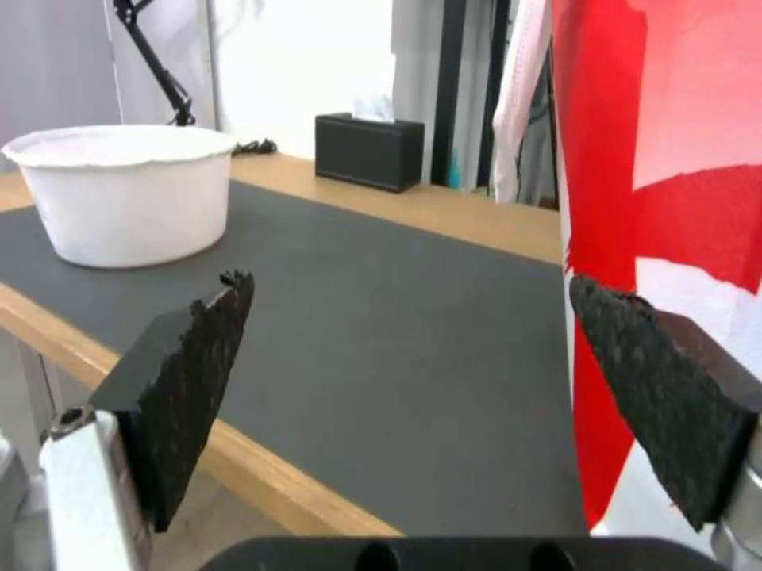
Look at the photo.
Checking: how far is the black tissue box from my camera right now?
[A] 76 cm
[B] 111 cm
A

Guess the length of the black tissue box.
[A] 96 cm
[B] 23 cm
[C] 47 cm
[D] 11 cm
B

